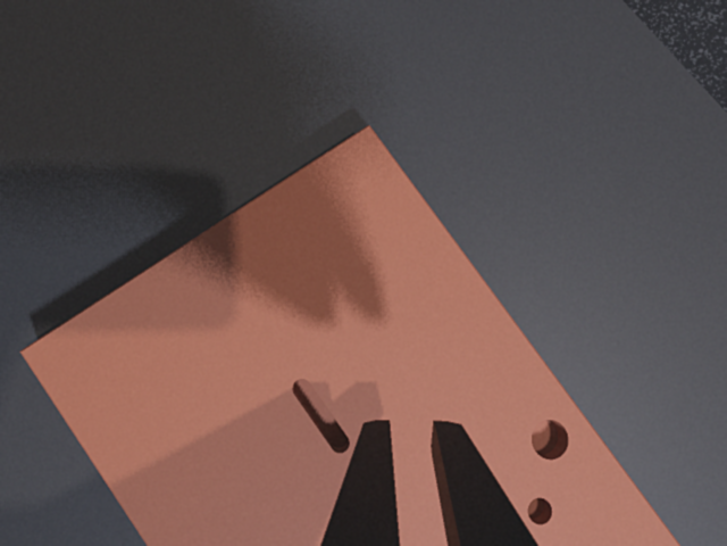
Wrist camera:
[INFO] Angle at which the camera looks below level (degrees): 80 deg
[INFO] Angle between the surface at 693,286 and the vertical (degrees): 90 deg
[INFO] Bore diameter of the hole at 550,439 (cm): 1 centimeter
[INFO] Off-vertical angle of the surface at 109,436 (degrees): 90 deg
